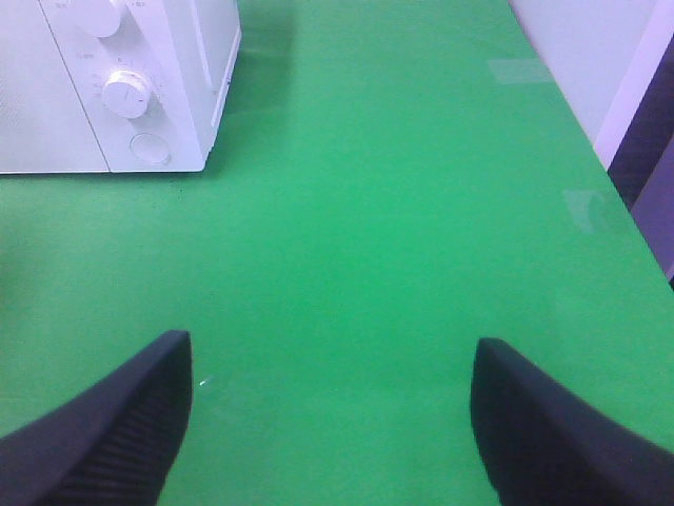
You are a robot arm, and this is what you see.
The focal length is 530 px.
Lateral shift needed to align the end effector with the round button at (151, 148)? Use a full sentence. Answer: The lateral shift required before the jaws line up with the round button at (151, 148) is 6.5 inches to the left.
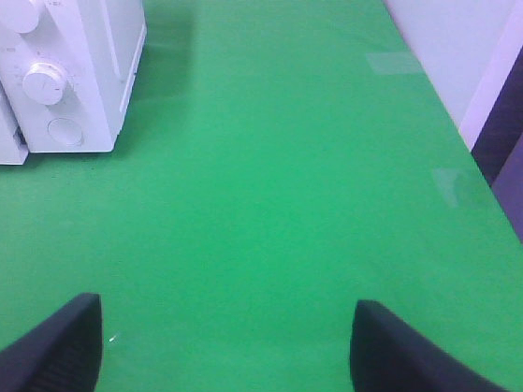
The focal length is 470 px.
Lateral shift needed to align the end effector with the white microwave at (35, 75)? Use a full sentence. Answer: The lateral shift required before the jaws line up with the white microwave at (35, 75) is 6.8 inches to the left.
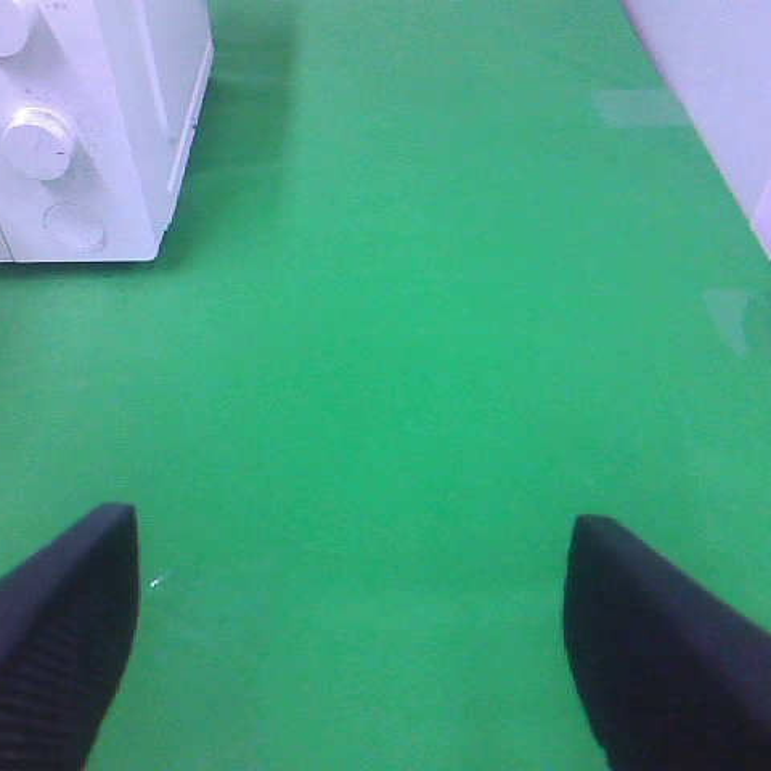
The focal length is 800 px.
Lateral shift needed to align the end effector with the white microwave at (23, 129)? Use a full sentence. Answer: The lateral shift required before the jaws line up with the white microwave at (23, 129) is 6.8 inches to the left.
